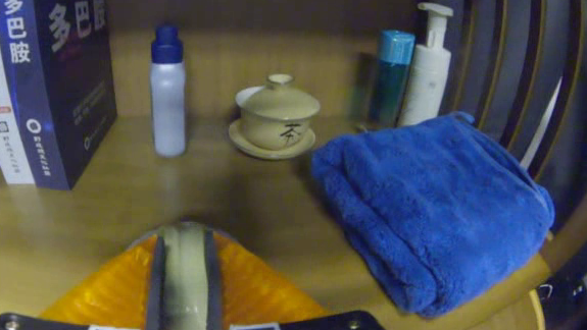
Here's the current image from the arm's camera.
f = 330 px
What is the direct line distance between the point at (392, 207) and the point at (144, 325) in millimeters? Reply in plain English.
The point at (144, 325) lies at a distance from the point at (392, 207) of about 163 millimeters.

what is distance of the point at (314, 324) to the camera
Give it in millimeters. Reply in plain English.
The image puts the point at (314, 324) at a depth of 77 millimeters.

Next, the distance between the point at (368, 9) and the point at (412, 184). Give it in millimeters. Reply in plain English.
The actual distance between the point at (368, 9) and the point at (412, 184) is close to 276 millimeters.

What's the depth of the point at (144, 325) in this frame in millimeters? Reply in plain English.
The point at (144, 325) has a depth from the camera of 73 millimeters.

Please estimate how far the point at (92, 9) lies from the point at (311, 144). Give it in millimeters. Reply in plain English.
The point at (92, 9) and the point at (311, 144) are 263 millimeters apart.

What is the distance between the camera and the point at (412, 184) in millimeters? Reply in plain English.
The distance from the camera to the point at (412, 184) is 214 millimeters.

The point at (92, 9) or the point at (311, 144), farther from camera? Reply in plain English.
Between the point at (311, 144) and the point at (92, 9), the one that lies farther from the camera is the point at (311, 144).

Find the distance between the point at (392, 207) and the camera. Give it in millimeters. Reply in plain English.
In camera coordinates, the point at (392, 207) has a depth of 202 millimeters.

